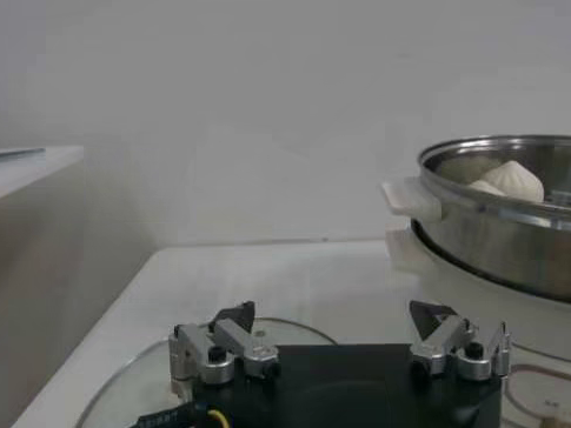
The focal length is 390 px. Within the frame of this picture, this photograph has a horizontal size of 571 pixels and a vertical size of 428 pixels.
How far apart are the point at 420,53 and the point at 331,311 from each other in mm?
428

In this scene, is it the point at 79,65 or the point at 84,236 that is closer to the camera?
the point at 79,65

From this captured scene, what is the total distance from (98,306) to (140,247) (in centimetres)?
16.9

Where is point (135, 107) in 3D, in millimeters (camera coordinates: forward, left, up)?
(669, 250, 179)

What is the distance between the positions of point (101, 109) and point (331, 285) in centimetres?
48.2

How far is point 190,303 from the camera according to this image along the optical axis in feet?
1.882

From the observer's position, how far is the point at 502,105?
0.626 meters

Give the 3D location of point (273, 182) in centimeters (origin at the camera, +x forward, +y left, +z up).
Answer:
(69.9, 2.0, 5.6)

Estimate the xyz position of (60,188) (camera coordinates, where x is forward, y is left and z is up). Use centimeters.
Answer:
(72.8, 40.6, 4.6)

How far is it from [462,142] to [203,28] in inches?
16.96

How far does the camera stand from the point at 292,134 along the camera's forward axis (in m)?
0.667

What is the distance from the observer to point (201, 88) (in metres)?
0.651

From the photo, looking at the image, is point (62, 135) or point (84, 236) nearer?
point (62, 135)

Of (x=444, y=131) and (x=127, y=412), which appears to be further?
(x=444, y=131)

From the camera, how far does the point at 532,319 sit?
291 millimetres

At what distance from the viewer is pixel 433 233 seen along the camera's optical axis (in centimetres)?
36.0

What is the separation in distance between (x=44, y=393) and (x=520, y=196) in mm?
579

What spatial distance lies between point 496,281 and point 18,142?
2.534 ft

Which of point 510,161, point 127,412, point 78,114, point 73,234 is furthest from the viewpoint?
point 73,234

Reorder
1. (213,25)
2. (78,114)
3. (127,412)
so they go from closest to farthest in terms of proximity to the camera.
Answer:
1. (127,412)
2. (213,25)
3. (78,114)

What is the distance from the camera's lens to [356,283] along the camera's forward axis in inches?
23.11

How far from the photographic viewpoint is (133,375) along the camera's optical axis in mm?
446

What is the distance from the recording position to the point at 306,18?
0.602m
